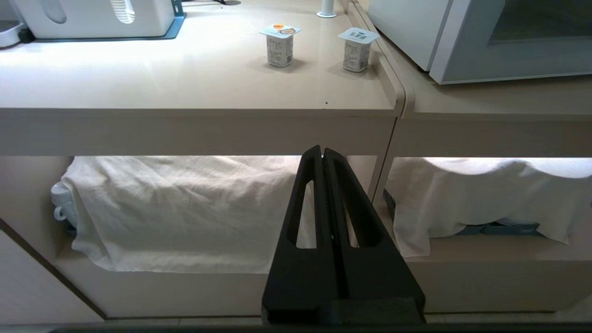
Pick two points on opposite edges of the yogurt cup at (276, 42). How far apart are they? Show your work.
Real size ≈ 7.9 cm
Edges: (272, 65), (281, 23)
Size in pixels = √((281 - 272)² + (65 - 23)²) = 43 px
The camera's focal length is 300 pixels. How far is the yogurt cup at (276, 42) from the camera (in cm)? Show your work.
Distance from the camera = focal length · real size / size in pixels = 300 · 7.9 / 43 = 55.1 cm
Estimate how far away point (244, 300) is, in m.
0.981
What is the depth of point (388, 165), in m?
0.577
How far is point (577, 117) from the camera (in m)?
0.490
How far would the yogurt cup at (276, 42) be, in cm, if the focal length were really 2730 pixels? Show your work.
Distance from the camera = focal length · real size / size in pixels = 2730 · 7.9 / 43 = 501.6 cm
